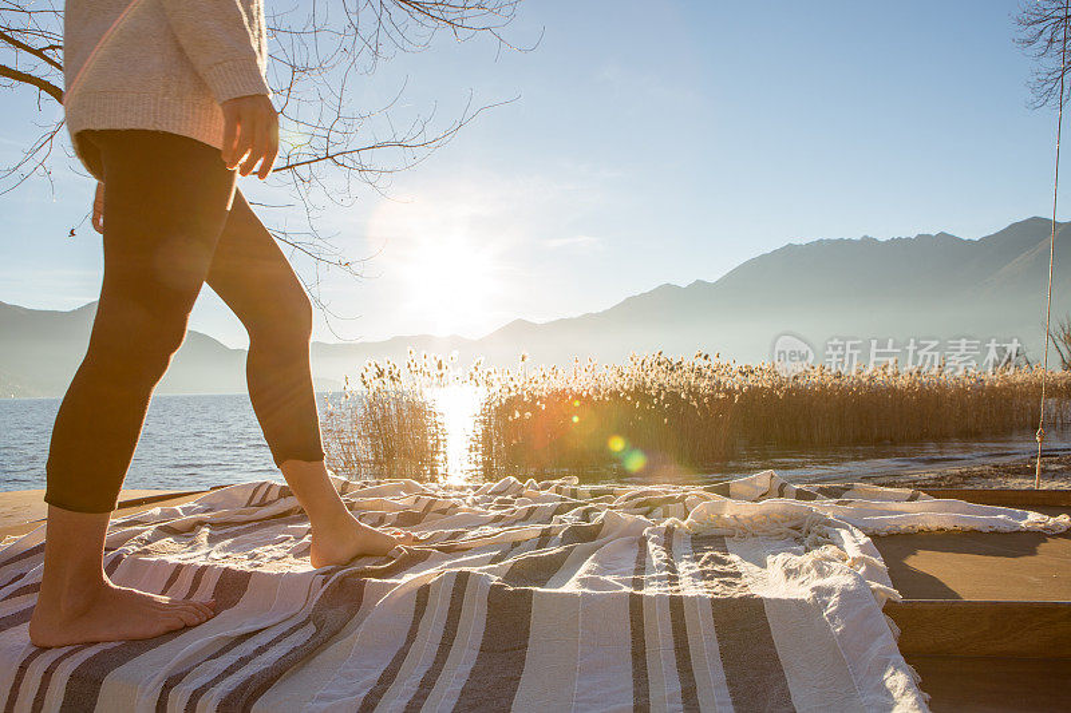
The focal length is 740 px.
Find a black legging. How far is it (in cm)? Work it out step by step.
Pixel: (157, 301)
Endpoints: (114, 507), (200, 143)
Apparent size = sqrt((200 - 114)**2 + (507 - 143)**2) = 374 px
Physical size ~ 47.0 cm
Depth = focal length * physical size / apparent size = 740 * 47.0 / 374 = 93.0 cm
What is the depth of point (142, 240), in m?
0.916
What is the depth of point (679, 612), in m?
0.917
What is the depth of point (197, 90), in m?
0.969
